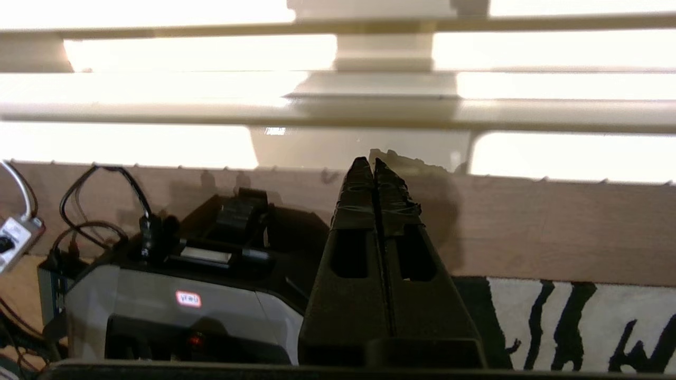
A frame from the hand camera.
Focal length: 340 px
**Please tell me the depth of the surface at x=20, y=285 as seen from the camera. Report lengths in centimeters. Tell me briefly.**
In camera coordinates, the surface at x=20, y=285 has a depth of 82.5 cm.

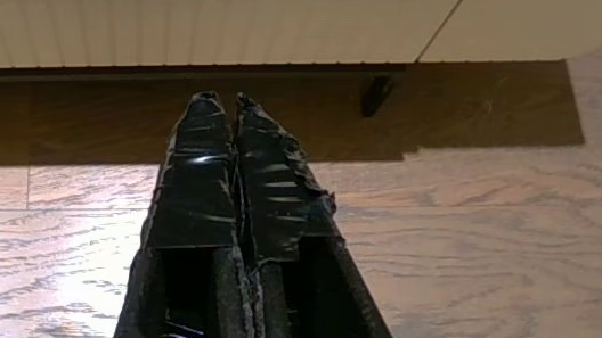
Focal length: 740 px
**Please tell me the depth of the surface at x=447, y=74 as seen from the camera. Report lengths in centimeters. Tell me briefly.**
In camera coordinates, the surface at x=447, y=74 has a depth of 79.7 cm.

